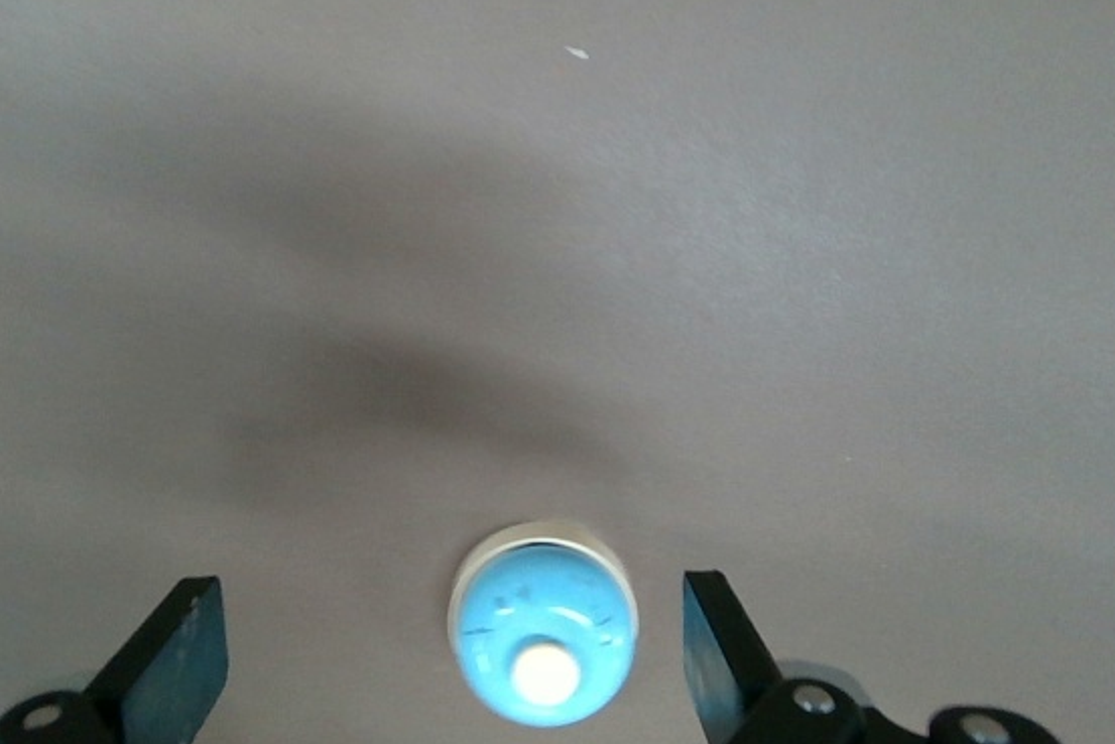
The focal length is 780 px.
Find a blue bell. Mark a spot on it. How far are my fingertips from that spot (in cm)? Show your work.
Where the fingertips would meet: at (453, 587), depth ≈ 16.4 cm
Blue bell: at (541, 648), depth ≈ 23.7 cm
Ahead = object depth - fingertip depth = 23.7 - 16.4 = 7.3 cm
Right of the fingertips ≈ 2.2 cm
Down from the fingertips ≈ 4.5 cm
Straight-line distance = sqrt(ahead^2 + right^2 + down^2) = sqrt(7.3^2 + 2.2^2 + 4.5^2) = 8.9 cm
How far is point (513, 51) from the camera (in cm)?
25.1
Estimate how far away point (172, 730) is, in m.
0.125
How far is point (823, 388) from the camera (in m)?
0.262
